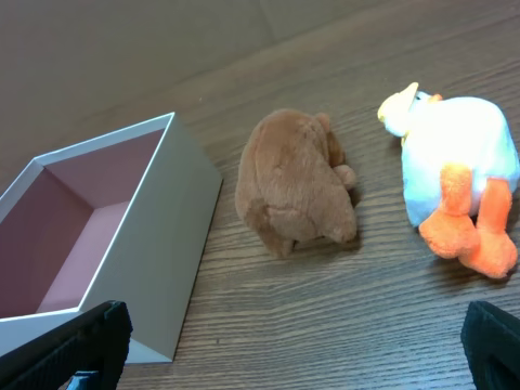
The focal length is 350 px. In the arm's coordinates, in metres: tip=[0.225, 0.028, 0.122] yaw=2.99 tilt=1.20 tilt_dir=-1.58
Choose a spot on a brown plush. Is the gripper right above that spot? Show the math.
Brown plush: at (297, 195)
Where the gripper would land: below the picture
Offset right in the picture ≈ -0.024 m
Offset up in the picture ≈ 0.118 m
Picture right, in the arm's axes = (cos(yaw), sin(yaw)) = (cos(2.99), sin(2.99)) = (-0.989, 0.151)
Picture up, in the arm's axes = (-sin(yaw), cos(yaw)) = (-0.151, -0.989)
Move = offset right × picture right + offset up × picture up = -0.024 × (-0.989, 0.151) + 0.118 × (-0.151, -0.989) = (0.006, -0.120) m
Target = tip + move = (0.225, 0.028) + (0.006, -0.120) = (0.231, -0.092) m
Length of the move = √(0.006² + (-0.120)²) = 0.120 m
Lined up (within 0.02 m)? 0.120 ≥ 0.02, so no
